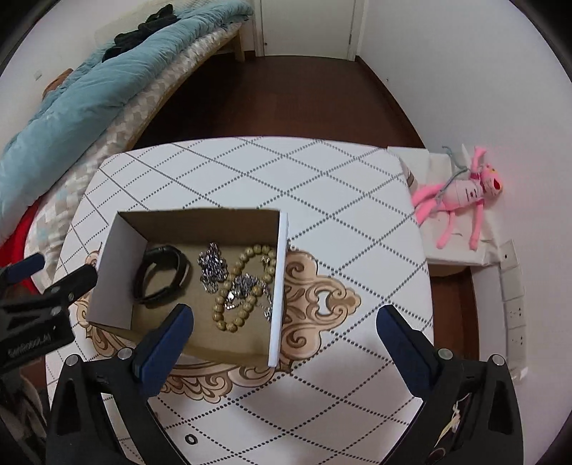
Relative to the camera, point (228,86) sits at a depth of 120 cm.
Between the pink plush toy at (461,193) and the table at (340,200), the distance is 53 cm.
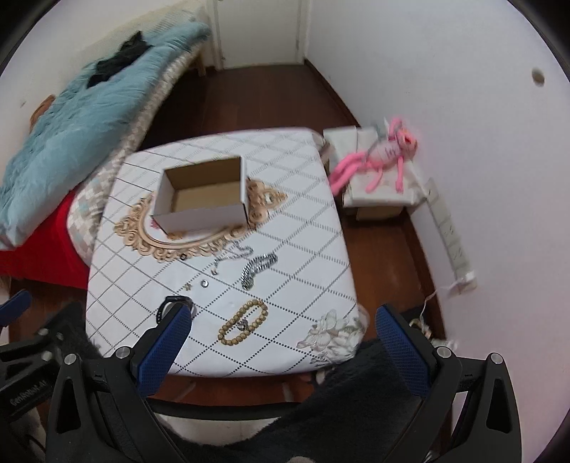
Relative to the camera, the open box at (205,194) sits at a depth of 44 cm.
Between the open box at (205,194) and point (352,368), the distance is 43 cm.
